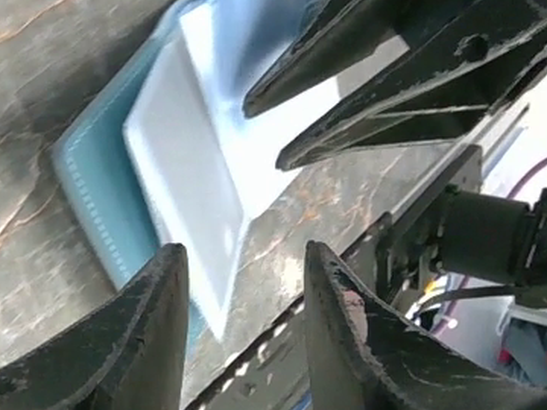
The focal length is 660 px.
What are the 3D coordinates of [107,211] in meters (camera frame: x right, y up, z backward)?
(-0.048, -0.002, -0.187)

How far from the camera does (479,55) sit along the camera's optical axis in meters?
0.21

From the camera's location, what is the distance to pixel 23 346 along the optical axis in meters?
0.20

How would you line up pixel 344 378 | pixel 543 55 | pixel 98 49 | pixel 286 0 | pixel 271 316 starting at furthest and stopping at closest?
1. pixel 271 316
2. pixel 286 0
3. pixel 543 55
4. pixel 98 49
5. pixel 344 378

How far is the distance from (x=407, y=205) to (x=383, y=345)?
1.266 feet

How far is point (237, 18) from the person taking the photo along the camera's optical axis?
0.797 ft

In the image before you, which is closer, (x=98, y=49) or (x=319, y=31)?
(x=98, y=49)

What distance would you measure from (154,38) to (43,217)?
0.225 feet

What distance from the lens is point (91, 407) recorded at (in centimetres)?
6.4

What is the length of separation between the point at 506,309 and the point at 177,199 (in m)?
0.69

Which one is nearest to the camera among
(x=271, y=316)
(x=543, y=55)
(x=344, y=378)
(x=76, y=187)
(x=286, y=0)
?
(x=344, y=378)

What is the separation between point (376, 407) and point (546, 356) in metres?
0.81

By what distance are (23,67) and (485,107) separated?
166 millimetres

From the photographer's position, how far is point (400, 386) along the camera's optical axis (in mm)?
72

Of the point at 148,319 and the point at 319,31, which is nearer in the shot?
the point at 148,319

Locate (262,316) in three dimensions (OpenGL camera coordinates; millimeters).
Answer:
(-6, -54, -320)

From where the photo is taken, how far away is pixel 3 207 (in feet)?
0.60

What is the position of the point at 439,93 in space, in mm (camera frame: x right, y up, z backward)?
(60, 41, -240)

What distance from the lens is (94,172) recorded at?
18.2 centimetres

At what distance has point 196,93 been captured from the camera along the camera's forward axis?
0.23m

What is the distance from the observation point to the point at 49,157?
19.2cm

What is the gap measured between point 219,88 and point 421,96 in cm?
7.4
